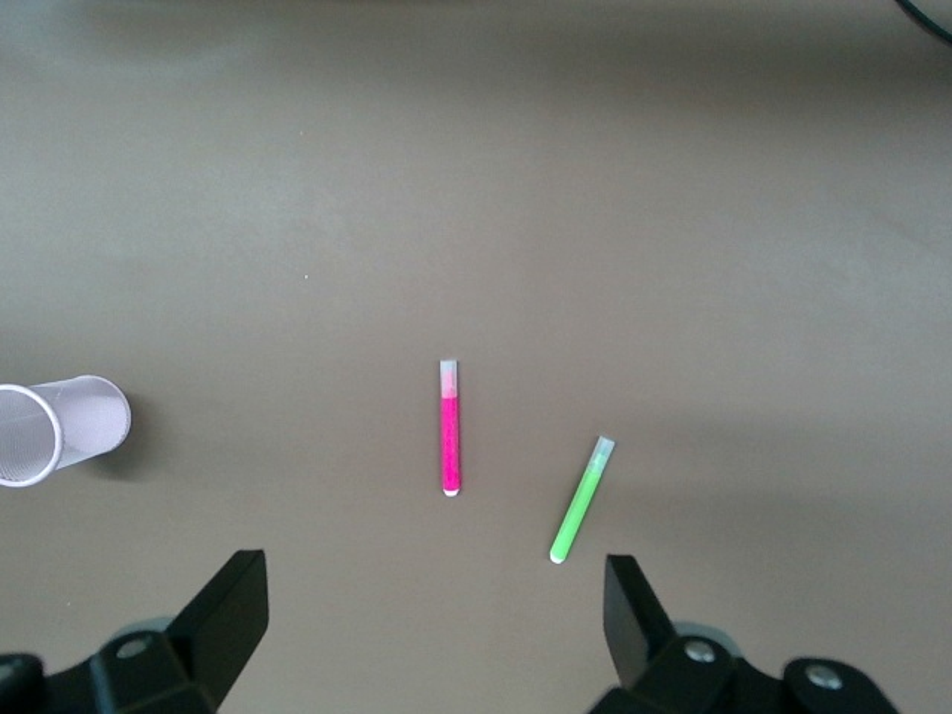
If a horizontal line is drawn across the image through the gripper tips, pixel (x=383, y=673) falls below it.
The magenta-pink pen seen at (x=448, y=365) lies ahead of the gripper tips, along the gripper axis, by 15.5 in.
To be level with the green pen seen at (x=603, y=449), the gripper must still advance 14.9 in.
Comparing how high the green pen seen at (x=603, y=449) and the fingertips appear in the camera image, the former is higher.
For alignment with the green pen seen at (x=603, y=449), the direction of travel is right.
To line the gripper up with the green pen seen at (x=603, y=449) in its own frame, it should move 5.2 in to the right and 2.8 in down.
